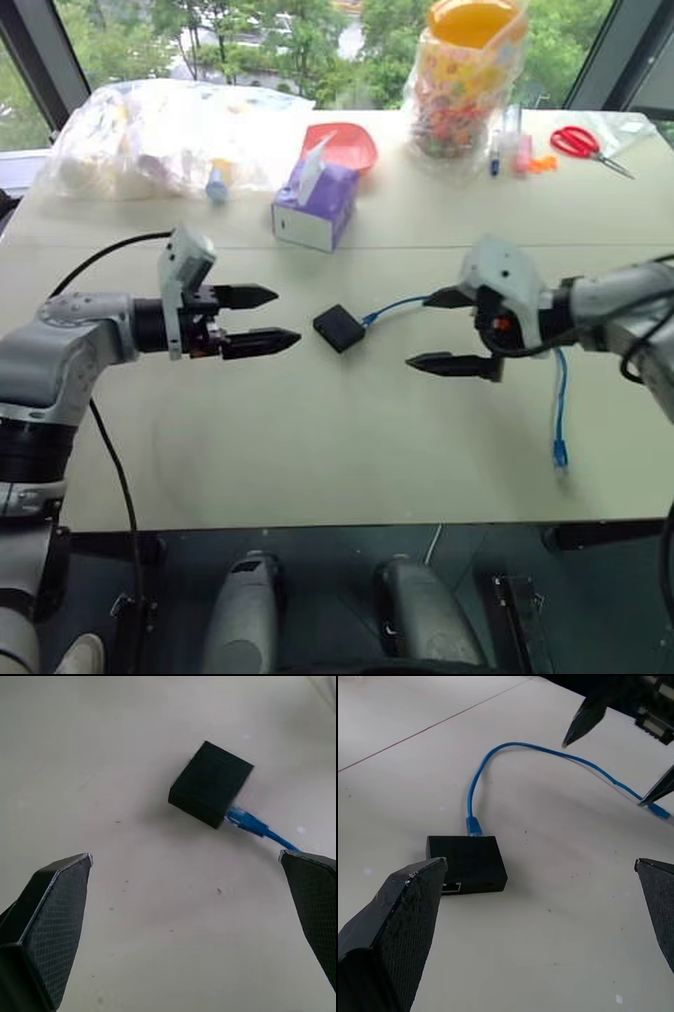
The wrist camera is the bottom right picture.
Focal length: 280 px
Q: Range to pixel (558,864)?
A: Looking through the camera, pixel (558,864) is about 25.0 cm away.
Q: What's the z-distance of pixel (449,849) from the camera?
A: In camera coordinates, pixel (449,849) has a depth of 20.7 cm.
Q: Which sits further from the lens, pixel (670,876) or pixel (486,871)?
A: Of pixel (486,871) and pixel (670,876), the one farther from the camera is pixel (486,871).
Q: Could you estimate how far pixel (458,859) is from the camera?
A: The depth of pixel (458,859) is 20.2 cm.
